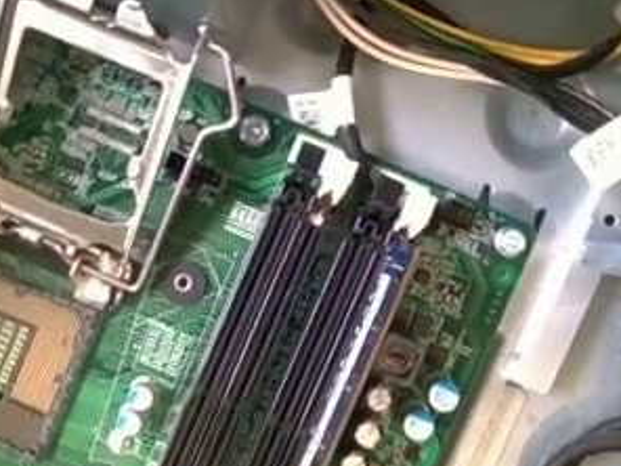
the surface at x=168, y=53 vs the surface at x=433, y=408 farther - the surface at x=433, y=408
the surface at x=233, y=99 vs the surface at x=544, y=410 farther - the surface at x=544, y=410
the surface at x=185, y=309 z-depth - 21 centimeters
